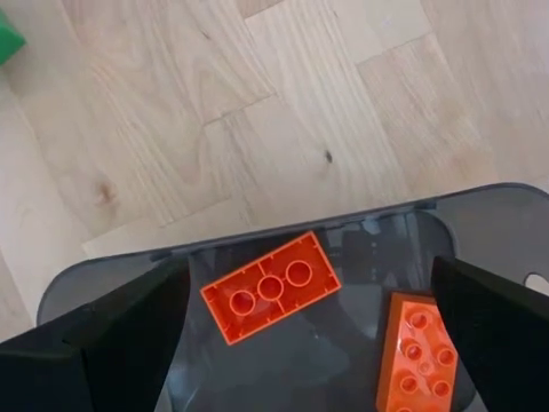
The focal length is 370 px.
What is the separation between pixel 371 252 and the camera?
0.20 metres

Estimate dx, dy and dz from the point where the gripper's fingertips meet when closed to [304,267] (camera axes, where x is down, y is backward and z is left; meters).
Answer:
(0.010, -0.069, -0.004)

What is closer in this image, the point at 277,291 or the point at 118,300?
the point at 118,300

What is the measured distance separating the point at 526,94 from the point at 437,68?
0.05 metres

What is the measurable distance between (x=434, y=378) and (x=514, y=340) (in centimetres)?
11.8

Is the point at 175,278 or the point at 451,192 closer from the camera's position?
the point at 175,278

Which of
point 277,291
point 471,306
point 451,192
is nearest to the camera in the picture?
point 471,306

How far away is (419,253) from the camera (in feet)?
0.66

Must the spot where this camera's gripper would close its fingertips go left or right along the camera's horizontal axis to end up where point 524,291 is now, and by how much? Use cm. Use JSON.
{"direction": "right", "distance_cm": 4.4}

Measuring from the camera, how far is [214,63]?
0.21 meters

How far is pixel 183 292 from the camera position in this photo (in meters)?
0.10

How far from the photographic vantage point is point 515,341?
74 millimetres

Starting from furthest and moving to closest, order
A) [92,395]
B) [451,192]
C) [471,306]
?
1. [451,192]
2. [471,306]
3. [92,395]

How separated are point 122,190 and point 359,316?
0.15 m

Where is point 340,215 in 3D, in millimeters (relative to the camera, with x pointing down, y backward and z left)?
(5, -203, -36)

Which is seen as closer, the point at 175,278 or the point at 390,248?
the point at 175,278

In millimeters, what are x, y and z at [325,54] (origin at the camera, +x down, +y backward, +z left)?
(-84, -206, -28)

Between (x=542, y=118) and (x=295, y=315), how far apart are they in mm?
172

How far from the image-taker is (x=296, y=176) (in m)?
0.21

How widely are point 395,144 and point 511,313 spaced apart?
14.2 centimetres

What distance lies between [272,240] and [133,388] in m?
0.13

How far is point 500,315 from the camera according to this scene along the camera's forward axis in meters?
0.08

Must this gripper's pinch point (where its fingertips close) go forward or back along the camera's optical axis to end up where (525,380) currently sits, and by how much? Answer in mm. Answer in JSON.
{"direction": "back", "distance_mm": 37}

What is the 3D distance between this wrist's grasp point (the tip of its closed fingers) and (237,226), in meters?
0.10

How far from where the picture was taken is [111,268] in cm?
14.9

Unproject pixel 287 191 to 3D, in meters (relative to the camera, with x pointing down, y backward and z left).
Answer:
(-0.008, -0.206, -0.007)

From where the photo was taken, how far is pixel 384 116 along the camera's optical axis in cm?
20.4
